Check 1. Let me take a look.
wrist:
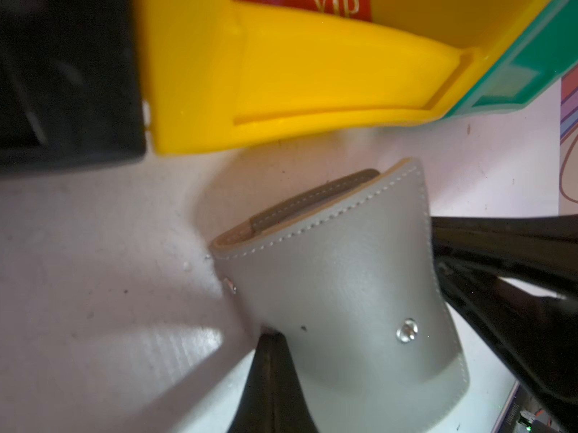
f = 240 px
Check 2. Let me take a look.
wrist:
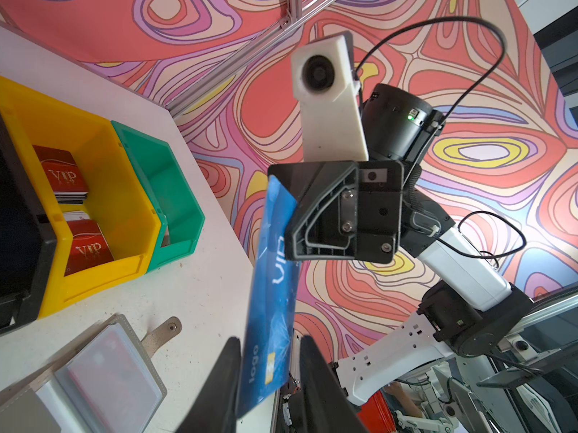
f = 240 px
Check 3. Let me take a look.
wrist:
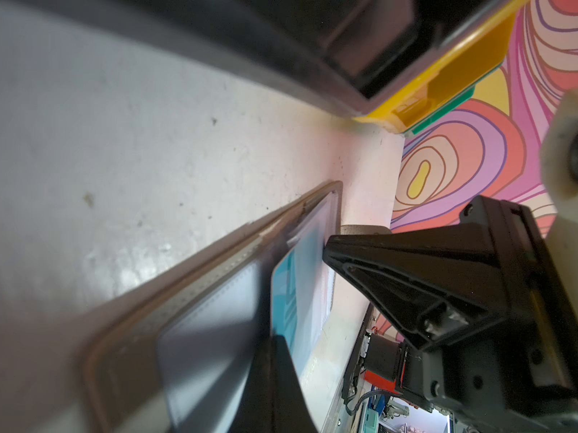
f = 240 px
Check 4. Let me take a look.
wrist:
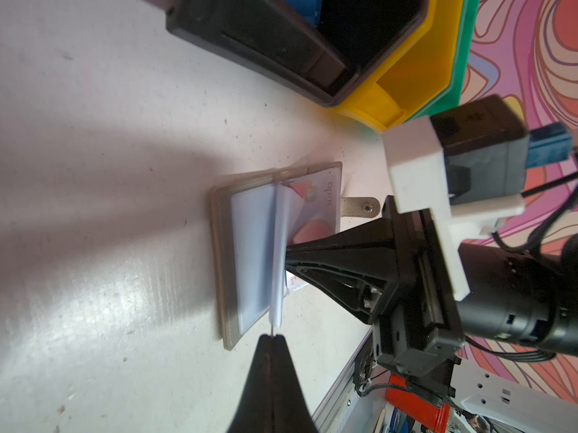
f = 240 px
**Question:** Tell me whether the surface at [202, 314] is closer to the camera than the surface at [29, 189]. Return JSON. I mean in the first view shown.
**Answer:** {"value": false}

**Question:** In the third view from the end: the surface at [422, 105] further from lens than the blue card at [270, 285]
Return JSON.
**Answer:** {"value": true}

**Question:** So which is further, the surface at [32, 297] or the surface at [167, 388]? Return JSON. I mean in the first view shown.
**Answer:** {"value": "surface at [167, 388]"}

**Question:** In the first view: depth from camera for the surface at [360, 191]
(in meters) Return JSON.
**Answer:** {"value_m": 0.077}

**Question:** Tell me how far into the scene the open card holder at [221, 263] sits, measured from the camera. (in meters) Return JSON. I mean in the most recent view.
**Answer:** {"value_m": 0.149}

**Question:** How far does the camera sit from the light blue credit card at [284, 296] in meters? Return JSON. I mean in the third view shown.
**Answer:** {"value_m": 0.102}

